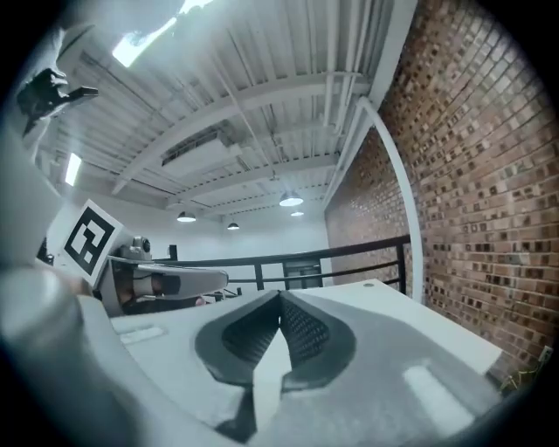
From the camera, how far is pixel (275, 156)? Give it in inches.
approx. 108.4 in

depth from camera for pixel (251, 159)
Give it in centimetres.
approx. 273.9 cm

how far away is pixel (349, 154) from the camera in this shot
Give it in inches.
approx. 84.1 in

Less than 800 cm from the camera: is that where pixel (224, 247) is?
yes

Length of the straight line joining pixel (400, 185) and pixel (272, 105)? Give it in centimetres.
approx. 190.3 cm

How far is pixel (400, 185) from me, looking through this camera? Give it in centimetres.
approx. 92.2 cm

